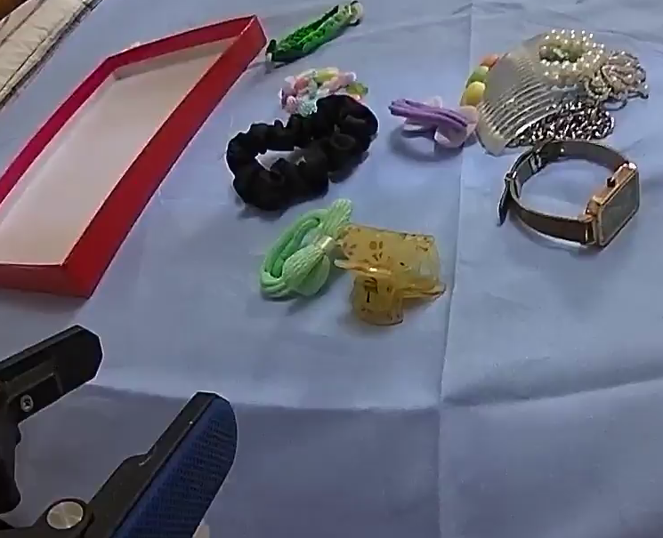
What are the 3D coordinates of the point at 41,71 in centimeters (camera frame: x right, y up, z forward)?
(-46.8, 28.7, 73.0)

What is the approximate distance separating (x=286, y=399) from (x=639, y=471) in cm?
13.2

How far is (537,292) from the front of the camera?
0.200 meters

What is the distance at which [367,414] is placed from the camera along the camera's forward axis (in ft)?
0.636

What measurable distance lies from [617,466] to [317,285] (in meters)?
0.143

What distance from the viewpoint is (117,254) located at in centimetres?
32.9

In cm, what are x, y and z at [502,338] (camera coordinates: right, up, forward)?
(6.2, -2.6, 19.2)

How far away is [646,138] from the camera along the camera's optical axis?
0.228 meters

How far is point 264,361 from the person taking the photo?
0.229 m

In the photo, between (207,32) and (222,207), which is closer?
(222,207)

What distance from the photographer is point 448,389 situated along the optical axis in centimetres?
18.7

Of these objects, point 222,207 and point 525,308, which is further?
point 222,207

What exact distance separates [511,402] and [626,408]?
0.130 ft

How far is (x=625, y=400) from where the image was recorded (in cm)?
15.9

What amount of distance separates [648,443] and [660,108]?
0.182 meters

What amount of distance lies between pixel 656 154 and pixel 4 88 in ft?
2.801

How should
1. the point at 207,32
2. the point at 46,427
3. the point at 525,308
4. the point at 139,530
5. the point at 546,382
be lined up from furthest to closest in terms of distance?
1. the point at 207,32
2. the point at 46,427
3. the point at 525,308
4. the point at 546,382
5. the point at 139,530

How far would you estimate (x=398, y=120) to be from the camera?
310mm

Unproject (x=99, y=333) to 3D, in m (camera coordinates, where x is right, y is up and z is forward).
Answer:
(-0.132, -0.036, 0.287)

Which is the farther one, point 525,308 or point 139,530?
point 525,308

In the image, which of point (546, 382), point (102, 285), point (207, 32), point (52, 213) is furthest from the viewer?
point (207, 32)

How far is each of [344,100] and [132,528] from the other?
0.268m

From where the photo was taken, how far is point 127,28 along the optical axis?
2.166 feet
